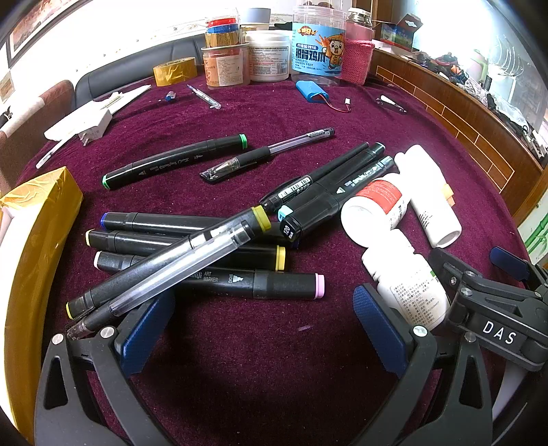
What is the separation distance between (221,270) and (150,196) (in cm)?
10.3

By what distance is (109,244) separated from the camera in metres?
0.119

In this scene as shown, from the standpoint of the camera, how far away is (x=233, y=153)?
7.46 inches

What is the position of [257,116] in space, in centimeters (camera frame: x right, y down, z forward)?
(-0.7, -13.6, 23.9)

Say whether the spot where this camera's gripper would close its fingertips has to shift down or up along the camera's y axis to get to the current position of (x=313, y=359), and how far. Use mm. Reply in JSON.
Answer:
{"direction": "down", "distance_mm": 35}

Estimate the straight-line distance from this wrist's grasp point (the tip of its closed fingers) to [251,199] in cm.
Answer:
6.0

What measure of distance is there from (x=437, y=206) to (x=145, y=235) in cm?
21.0

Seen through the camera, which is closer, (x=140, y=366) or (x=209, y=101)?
(x=140, y=366)

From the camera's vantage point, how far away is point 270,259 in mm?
114

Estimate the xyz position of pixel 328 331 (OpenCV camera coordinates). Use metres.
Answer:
(0.035, 0.058, 0.101)

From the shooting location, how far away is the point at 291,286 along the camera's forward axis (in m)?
0.105

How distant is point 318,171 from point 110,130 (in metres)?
0.330

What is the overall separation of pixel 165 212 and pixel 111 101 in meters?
0.453

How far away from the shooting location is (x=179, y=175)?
174 mm

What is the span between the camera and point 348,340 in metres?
0.097

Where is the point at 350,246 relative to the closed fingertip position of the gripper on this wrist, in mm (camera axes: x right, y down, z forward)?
(58, -20, 1)

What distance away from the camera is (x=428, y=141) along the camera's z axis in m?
0.229

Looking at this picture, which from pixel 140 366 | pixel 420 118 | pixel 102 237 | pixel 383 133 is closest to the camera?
pixel 140 366

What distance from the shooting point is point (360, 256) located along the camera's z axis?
5.02 inches

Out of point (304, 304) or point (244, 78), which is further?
point (244, 78)

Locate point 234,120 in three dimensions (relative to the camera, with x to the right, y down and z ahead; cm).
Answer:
(-3.6, -12.8, 23.3)

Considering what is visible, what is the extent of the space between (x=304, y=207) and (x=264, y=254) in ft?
0.128

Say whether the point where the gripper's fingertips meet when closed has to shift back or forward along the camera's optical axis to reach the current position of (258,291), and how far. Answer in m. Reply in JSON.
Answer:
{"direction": "back", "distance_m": 0.027}

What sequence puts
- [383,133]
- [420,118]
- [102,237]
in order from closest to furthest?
[102,237]
[383,133]
[420,118]

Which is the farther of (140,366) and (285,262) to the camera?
(285,262)

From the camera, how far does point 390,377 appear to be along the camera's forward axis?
0.261 feet

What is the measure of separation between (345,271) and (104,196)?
219 millimetres
